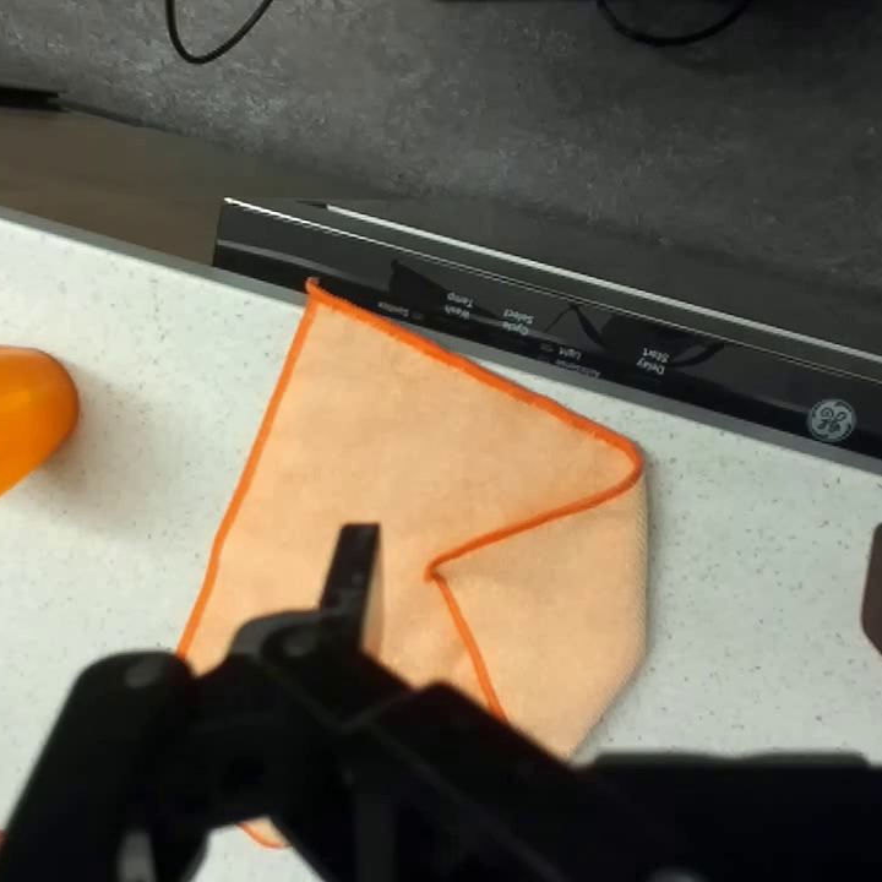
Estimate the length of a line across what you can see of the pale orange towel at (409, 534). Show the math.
Actual size: about 19.6 cm
Endpoints: (243, 472), (643, 622)
Size in pixels = sqrt((643 - 243)^2 + (622 - 472)^2) = 427 px
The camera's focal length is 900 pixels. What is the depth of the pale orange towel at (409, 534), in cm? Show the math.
Distance from the camera = focal length * actual size / size in pixels = 900 * 19.6 / 427 = 41.3 cm
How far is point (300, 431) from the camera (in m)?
0.414
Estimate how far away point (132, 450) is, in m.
0.443
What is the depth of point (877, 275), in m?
1.049
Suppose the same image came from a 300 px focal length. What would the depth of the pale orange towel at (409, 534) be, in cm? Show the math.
Distance from the camera = focal length * actual size / size in pixels = 300 * 19.6 / 427 = 13.8 cm
